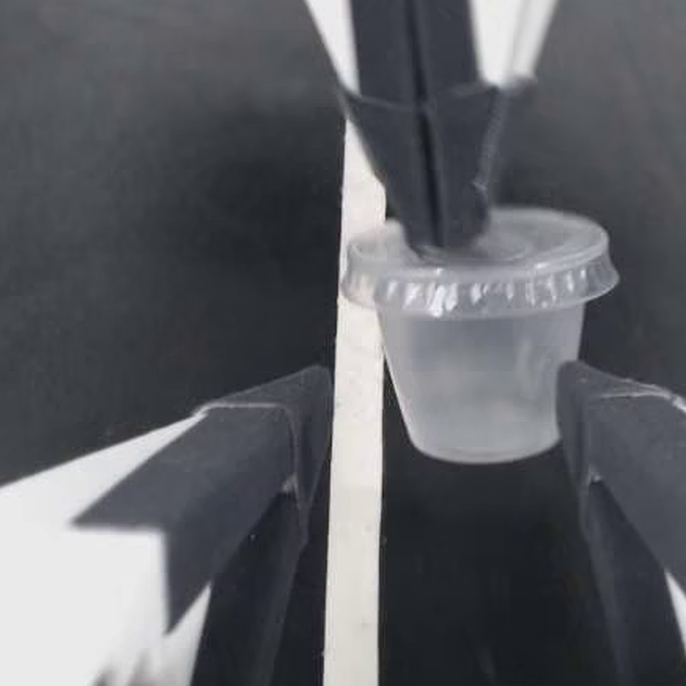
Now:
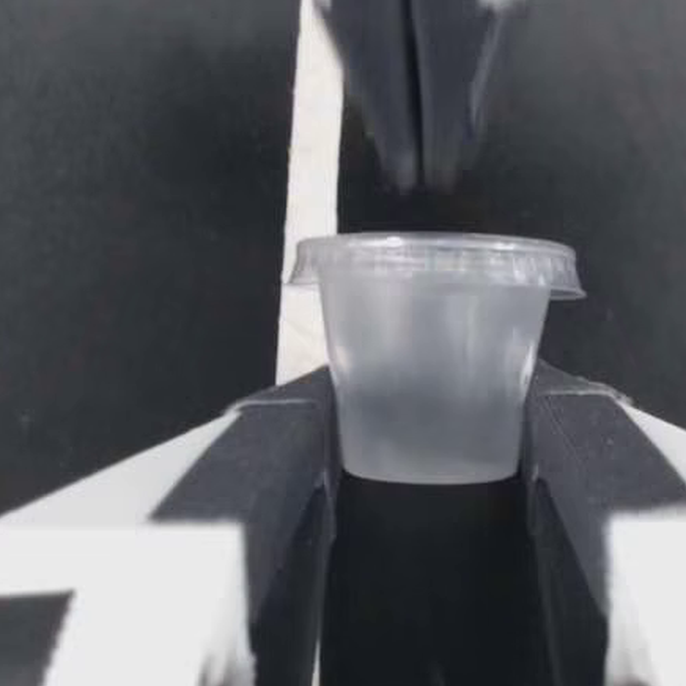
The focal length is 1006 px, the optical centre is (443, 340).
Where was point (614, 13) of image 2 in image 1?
[628, 64]
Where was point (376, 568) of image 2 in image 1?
[431, 559]
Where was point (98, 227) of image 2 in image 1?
[171, 261]
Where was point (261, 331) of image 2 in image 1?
[320, 348]
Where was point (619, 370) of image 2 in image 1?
[646, 377]
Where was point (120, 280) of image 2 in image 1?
[192, 307]
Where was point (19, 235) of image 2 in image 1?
[101, 269]
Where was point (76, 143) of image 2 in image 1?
[150, 189]
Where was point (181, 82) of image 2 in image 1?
[243, 134]
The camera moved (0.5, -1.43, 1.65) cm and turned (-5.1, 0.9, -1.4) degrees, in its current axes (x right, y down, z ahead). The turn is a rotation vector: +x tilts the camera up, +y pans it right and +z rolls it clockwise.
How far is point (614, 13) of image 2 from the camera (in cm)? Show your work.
In image 1: (628, 64)
Lens distortion: small
Without the rotation = (628, 64) rotated by (5.1, -0.9, 1.4) degrees = (625, -29)
Shift in y = -29 - 13 = -42 px
Pixels from centre = -29 - 340 = -369 px
Depth = (focal length * move down - pixels from centre * move ahead) / shift = (1006 * (-1.43) - (-369) * 1.65) / (-42) = (-1438.58 - (-608.85)) / (-42) = -829.73 / (-42) = 19.8 cm
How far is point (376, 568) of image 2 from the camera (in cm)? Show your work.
In image 1: (431, 559)
Lens distortion: small
Without the rotation = (431, 559) rotated by (5.1, -0.9, 1.4) degrees = (411, 466)
Shift in y = 466 - 568 = -102 px
Pixels from centre = 466 - 340 = 126 px
Depth = (focal length * move down - pixels from centre * move ahead) / shift = (1006 * (-1.43) - 126 * 1.65) / (-102) = (-1438.58 - 207.9) / (-102) = -1646.48 / (-102) = 16.1 cm
